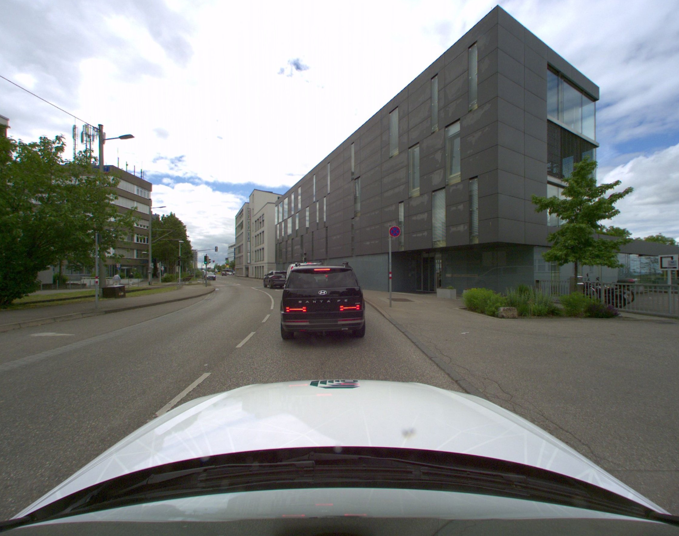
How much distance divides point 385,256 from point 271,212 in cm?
3924

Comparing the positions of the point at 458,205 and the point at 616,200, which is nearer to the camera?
the point at 616,200

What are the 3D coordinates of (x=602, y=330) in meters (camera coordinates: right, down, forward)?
(6.42, 1.51, 7.37)

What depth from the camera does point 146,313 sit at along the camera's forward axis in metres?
11.3

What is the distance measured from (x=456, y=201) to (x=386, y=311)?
8366mm

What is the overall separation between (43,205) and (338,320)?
11561 mm

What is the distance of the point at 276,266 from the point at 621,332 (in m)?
52.2

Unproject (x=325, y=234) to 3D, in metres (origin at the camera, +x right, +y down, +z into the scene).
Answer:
(-1.50, -3.46, 30.31)

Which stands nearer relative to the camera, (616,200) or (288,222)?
(616,200)

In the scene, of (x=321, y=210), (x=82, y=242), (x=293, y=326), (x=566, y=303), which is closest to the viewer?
(x=293, y=326)

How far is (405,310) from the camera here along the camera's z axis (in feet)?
34.1

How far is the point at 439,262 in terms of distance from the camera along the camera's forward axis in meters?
22.2

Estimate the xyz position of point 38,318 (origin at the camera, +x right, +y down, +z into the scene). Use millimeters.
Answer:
(-9378, 1544, 8802)

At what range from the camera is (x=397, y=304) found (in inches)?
465

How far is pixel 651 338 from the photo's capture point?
653cm

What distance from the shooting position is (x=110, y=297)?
616 inches

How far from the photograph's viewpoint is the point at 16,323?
7880mm

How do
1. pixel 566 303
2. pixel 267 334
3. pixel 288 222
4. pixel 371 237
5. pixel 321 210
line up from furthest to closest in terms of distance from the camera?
1. pixel 288 222
2. pixel 321 210
3. pixel 371 237
4. pixel 566 303
5. pixel 267 334

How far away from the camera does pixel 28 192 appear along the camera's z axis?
969 centimetres

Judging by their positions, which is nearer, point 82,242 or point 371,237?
point 82,242

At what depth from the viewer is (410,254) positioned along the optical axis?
71.3 ft

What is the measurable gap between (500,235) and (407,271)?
8737 mm

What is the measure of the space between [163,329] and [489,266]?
647 inches
